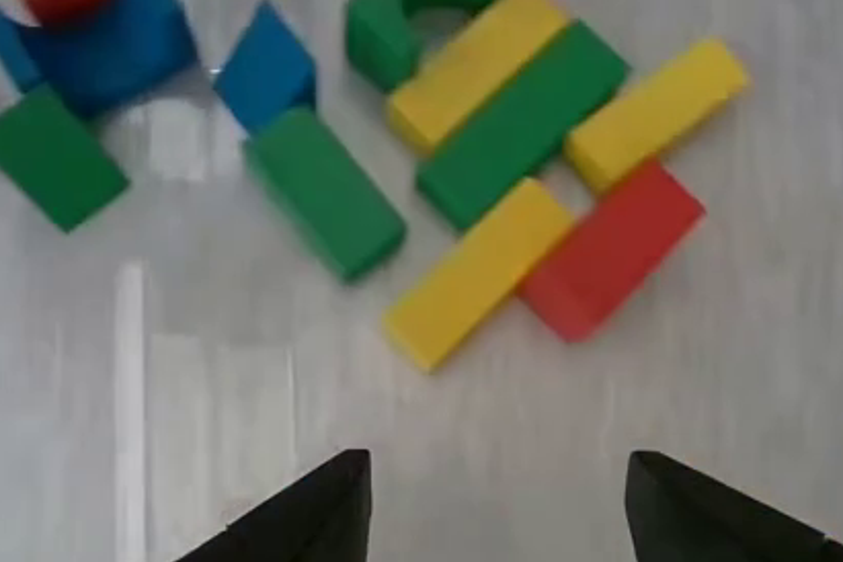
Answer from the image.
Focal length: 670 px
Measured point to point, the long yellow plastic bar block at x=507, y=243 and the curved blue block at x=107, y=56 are 15.7 centimetres apart.
